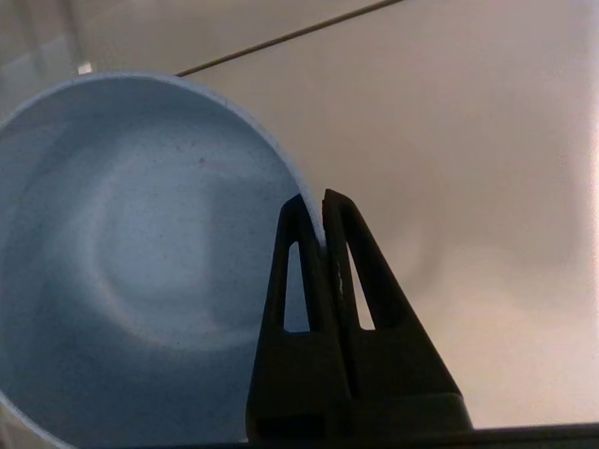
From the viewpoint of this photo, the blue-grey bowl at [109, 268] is 7.5 in away.
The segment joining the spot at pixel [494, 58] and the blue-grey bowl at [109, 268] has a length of 8.4 in.
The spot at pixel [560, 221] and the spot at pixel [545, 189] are 0.7 in apart.
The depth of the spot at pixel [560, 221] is 8.0 in.
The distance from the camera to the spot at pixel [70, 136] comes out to 6.3 in.
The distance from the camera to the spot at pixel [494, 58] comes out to 7.9 in.
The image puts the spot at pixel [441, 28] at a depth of 8.3 in.
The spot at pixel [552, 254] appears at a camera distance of 8.3 in.
